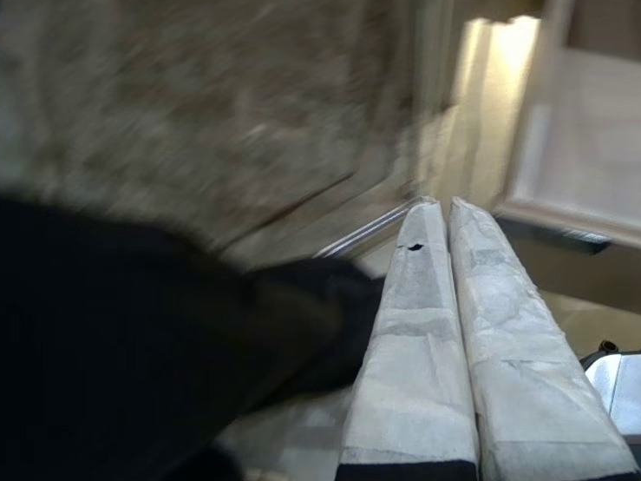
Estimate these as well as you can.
### Could you estimate how far the point at x=171, y=106 is from the camera, in inches?
~35.3 inches.

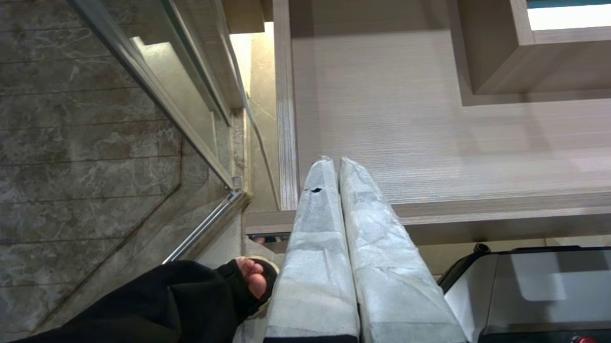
### Could you estimate how far the point at x=30, y=274 is from the camera, in inches?
~24.4 inches.

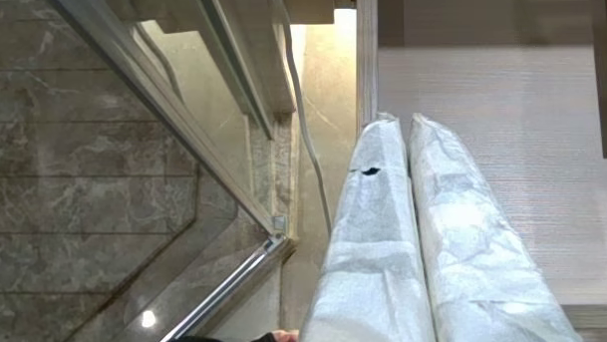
### Could you estimate how far the point at x=150, y=58 is from the camera, in inches?
~12.8 inches.

